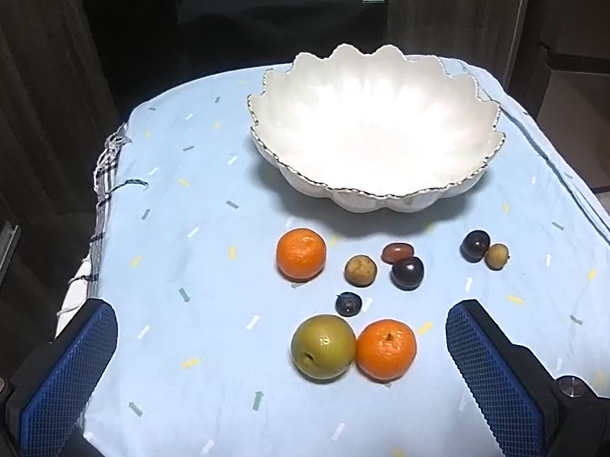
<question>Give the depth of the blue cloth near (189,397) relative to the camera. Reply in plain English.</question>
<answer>The distance between the camera and the blue cloth near (189,397) comes out to 10.8 inches.</answer>
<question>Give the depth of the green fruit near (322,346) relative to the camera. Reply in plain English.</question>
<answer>The distance between the camera and the green fruit near (322,346) comes out to 10.3 inches.</answer>
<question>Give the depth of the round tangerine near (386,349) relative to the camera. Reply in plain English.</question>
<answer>The distance between the camera and the round tangerine near (386,349) comes out to 10.3 inches.</answer>
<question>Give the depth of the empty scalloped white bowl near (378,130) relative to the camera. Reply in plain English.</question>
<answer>The distance between the camera and the empty scalloped white bowl near (378,130) comes out to 19.0 inches.</answer>
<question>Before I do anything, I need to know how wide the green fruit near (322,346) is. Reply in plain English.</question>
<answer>Edge to edge, the green fruit near (322,346) spans 1.8 inches.</answer>
